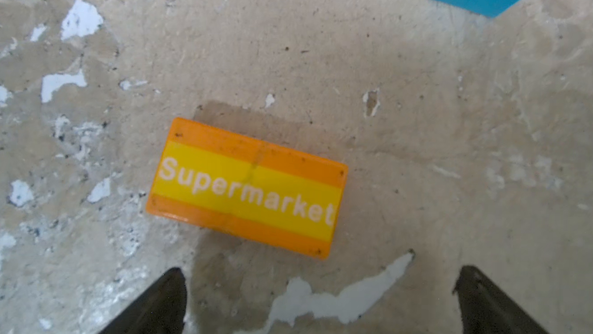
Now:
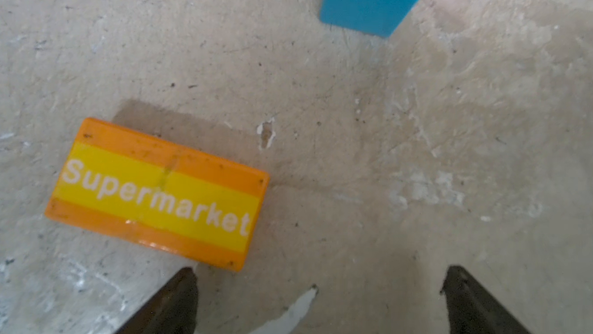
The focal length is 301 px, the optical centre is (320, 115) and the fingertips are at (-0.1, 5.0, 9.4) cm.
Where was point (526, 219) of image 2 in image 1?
out of view
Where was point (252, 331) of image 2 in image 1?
[352, 284]
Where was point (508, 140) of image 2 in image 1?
out of view
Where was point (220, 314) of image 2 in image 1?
[323, 265]
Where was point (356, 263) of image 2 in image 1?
[451, 234]
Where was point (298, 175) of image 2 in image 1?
[400, 145]
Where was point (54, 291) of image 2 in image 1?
[178, 226]
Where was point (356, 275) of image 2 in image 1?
[451, 245]
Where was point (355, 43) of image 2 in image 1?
[461, 22]
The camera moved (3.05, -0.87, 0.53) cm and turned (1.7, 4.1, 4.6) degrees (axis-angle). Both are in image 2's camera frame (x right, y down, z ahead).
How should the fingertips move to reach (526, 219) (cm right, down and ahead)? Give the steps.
Same point in image 1: out of view, so can't triangulate
Depth by eye ≈ 11.6 cm
Right of the camera ≈ 8.0 cm
Down from the camera ≈ 3.8 cm
From the fingertips = (right, down, depth) − fingertips = (8.0, 3.8, 11.6) − (-0.1, 5.0, 9.4) = (8.1, -1.2, 2.2) cm
If I closed now, would that point be between the fingertips? no
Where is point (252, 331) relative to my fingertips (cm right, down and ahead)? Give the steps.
Same point in image 1: (352, 284)
Lens distortion: small
Corrected for the turn = (352, 284) rotated by (-1.7, -4.1, -4.6) degrees = (345, 292)
Shift in x = 345 − 252 = 93 px
Pixels from centre = 345 − 320 = 25 px
Depth = (focal length × move right − pixels from centre × move ahead) ÷ shift = (301 × 3.05 − 25 × 0.53) ÷ 93 = (918.05 − 13.25) ÷ 93 = 904.8 ÷ 93 = 9.7 cm
Right of the camera ≈ -2.2 cm
Down from the camera ≈ 6.6 cm
From the fingertips = (right, down, depth) − fingertips = (-2.2, 6.6, 9.7) − (-0.1, 5.0, 9.4) = (-2.1, 1.6, 0.3) cm
If I closed now, would that point be between the fingertips? maybe
